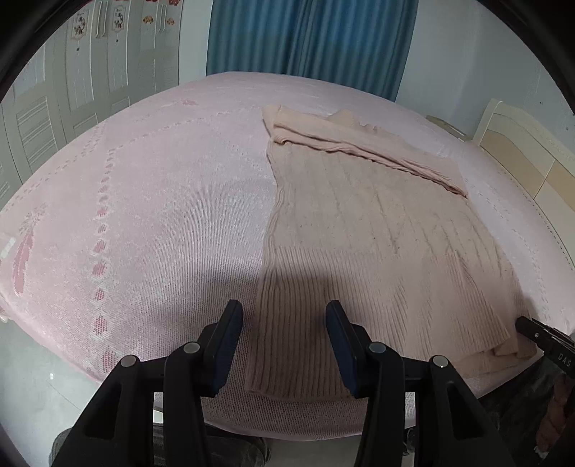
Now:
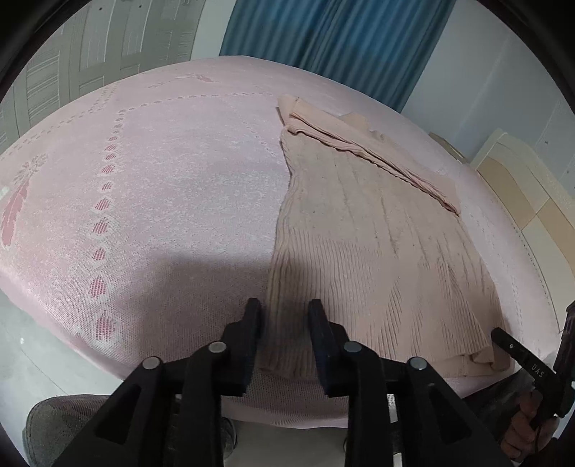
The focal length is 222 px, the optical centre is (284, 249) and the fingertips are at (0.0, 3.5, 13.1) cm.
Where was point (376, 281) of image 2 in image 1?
[373, 289]
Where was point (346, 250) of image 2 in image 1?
[340, 258]
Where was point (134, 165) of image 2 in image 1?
[125, 203]
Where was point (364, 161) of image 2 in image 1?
[356, 159]
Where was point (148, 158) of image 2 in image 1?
[138, 194]
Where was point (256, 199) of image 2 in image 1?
[242, 221]
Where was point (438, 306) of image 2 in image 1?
[450, 302]
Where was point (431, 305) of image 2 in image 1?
[439, 304]
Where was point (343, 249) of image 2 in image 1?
[336, 258]
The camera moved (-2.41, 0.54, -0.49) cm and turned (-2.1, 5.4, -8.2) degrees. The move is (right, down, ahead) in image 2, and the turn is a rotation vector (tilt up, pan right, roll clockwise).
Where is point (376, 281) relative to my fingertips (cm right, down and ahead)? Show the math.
Match in image 1: (373, 289)
Lens distortion: small
Corrected for the turn = (373, 289) rotated by (2.1, -5.4, 8.2) degrees = (343, 290)
Shift in x = 343 - 376 = -33 px
Pixels from centre = 343 - 284 = 59 px
Depth = (focal length * move right - pixels from centre * move ahead) / shift = (222 * (-2.41) - 59 * (-0.49)) / (-33) = (-535.02 - (-28.91)) / (-33) = -506.11 / (-33) = 15.3 cm
Right of the camera: about 6.8 cm
Down from the camera: about 2.4 cm
From the fingertips = (right, down, depth) - fingertips = (6.8, 2.4, 15.3) - (0.0, 3.5, 13.1) = (6.8, -1.1, 2.2) cm
If I closed now, would that point be between the fingertips? no
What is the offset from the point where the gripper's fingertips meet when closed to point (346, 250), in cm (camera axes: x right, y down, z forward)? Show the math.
Match in image 1: (340, 258)
Lens distortion: small
Corrected for the turn = (340, 258) rotated by (2.1, -5.4, 8.2) degrees = (317, 256)
Shift in x = 317 - 346 = -29 px
Pixels from centre = 317 - 284 = 33 px
Depth = (focal length * move right - pixels from centre * move ahead) / shift = (222 * (-2.41) - 33 * (-0.49)) / (-29) = (-535.02 - (-16.17)) / (-29) = -518.85 / (-29) = 17.9 cm
Right of the camera = (x - centre x) * depth / focal length = (346 - 284) * 17.9 / 222 = 5.0 cm
Down from the camera = (y - centre y) * depth / focal length = (250 - 249) * 17.9 / 222 = 0.1 cm
From the fingertips = (right, down, depth) - fingertips = (5.0, 0.1, 17.9) - (0.0, 3.5, 13.1) = (5.0, -3.4, 4.8) cm
If I closed now, would that point be between the fingertips? no
